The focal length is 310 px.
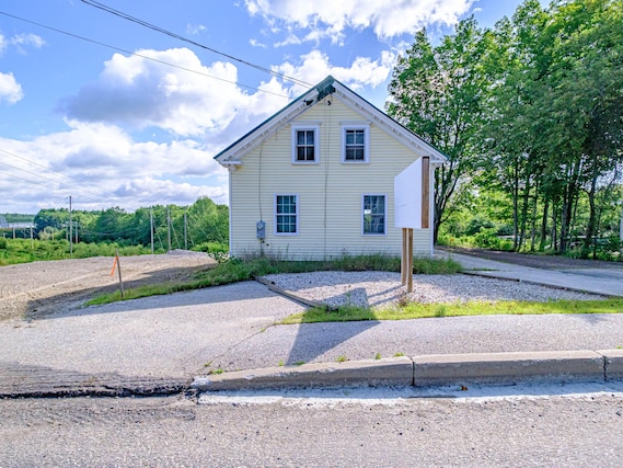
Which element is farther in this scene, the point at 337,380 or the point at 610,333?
the point at 610,333

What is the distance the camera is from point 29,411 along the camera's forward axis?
306 centimetres

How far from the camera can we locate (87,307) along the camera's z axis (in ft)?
24.5

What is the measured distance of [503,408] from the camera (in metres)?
2.73

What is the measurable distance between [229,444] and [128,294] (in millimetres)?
7109

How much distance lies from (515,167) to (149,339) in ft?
80.4

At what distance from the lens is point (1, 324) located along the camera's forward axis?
646 centimetres

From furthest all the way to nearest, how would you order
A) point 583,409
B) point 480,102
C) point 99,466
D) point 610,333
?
1. point 480,102
2. point 610,333
3. point 583,409
4. point 99,466

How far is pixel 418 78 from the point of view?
25312 mm

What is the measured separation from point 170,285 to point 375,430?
26.3ft

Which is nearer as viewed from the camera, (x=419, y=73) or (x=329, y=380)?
(x=329, y=380)

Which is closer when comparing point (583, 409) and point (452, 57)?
point (583, 409)

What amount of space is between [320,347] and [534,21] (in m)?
27.9

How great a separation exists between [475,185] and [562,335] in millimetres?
25215

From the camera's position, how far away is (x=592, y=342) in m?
3.69

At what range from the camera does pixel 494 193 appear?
2563cm

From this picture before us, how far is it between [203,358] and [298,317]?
1.86 meters

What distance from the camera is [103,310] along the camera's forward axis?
22.6 feet

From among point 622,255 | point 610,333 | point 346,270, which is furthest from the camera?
point 622,255

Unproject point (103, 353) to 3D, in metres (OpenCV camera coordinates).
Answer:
(-2.74, 1.58, 4.24)

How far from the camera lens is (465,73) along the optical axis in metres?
24.2

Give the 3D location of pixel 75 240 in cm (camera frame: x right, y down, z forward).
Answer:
(-4118, 115, 5625)

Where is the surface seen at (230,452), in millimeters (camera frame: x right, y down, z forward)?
(-594, 1616, 2326)
